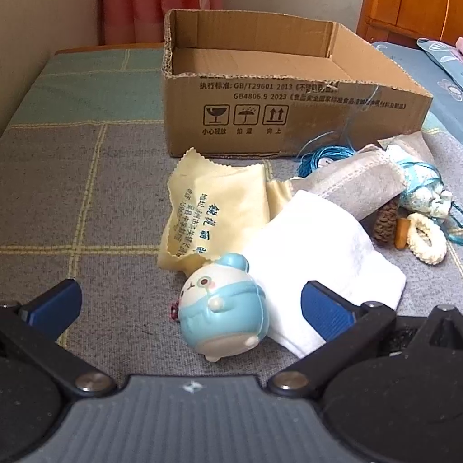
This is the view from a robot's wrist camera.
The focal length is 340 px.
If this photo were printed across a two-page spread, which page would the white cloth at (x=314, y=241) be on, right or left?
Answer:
right
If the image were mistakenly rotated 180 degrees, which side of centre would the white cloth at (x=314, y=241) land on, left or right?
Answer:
left
